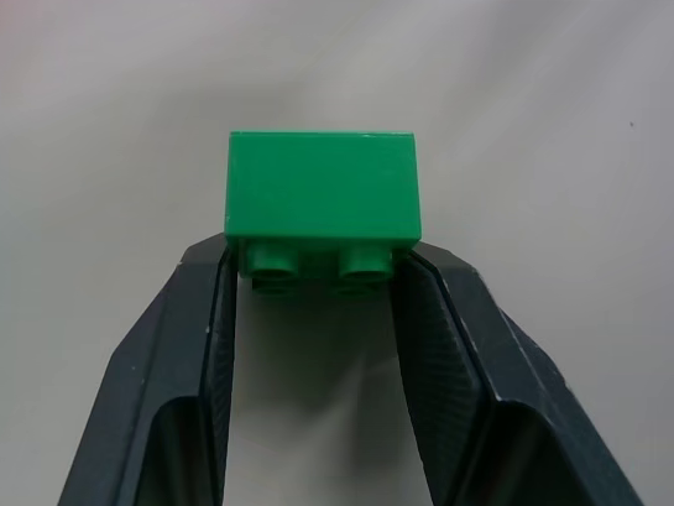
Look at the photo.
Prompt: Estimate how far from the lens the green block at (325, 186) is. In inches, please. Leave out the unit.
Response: 3.3

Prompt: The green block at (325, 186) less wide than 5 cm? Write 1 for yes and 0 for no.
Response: 1

